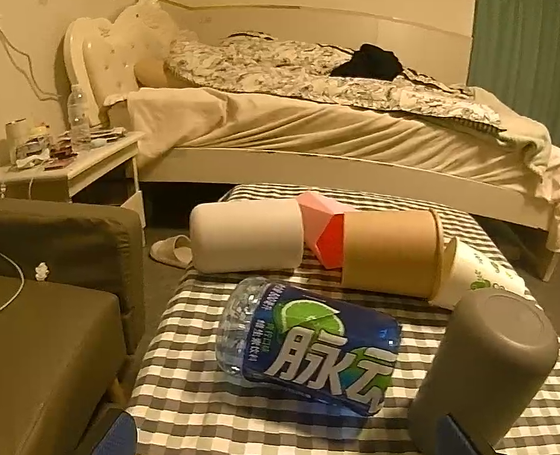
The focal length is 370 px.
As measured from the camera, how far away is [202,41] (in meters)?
2.573

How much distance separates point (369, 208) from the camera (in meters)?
0.545

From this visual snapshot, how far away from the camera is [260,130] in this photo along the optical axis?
133.3cm

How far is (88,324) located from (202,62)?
1296 millimetres

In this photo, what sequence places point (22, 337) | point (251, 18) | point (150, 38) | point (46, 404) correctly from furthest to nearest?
point (251, 18) > point (150, 38) > point (22, 337) > point (46, 404)

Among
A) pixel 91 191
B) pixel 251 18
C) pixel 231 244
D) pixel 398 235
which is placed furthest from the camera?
pixel 251 18

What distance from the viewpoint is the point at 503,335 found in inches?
6.06

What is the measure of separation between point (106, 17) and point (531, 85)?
3022 mm

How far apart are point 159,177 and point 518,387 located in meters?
1.414

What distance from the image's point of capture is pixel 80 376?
0.528 metres

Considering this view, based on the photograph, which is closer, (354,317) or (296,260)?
(354,317)

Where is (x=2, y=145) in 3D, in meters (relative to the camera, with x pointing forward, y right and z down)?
(0.972, -0.914, -0.334)

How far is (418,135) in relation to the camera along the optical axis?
1277mm

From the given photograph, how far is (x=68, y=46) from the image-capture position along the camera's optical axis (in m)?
1.128

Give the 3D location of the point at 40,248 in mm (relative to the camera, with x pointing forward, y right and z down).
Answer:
(683, -514, 19)

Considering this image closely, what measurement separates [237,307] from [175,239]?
4.081ft

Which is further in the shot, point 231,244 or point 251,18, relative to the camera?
point 251,18

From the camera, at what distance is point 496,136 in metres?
1.208

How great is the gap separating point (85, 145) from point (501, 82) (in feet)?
9.579

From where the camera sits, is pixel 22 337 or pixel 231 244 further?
pixel 22 337

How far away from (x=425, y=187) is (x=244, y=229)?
1147mm

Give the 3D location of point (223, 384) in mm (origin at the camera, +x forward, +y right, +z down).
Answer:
(240, -40, 108)

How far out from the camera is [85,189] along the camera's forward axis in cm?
110.3
